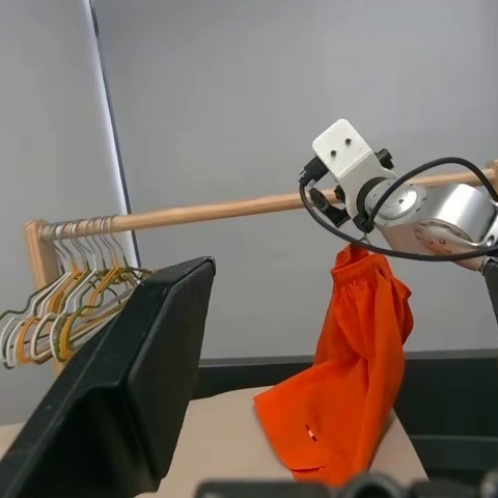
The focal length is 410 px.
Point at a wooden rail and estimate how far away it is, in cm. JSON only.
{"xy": [217, 211], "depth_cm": 66.6}
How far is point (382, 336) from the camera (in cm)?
48.0
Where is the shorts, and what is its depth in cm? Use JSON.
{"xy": [357, 363], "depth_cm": 56.6}
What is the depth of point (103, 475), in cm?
6.4
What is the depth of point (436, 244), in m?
0.364
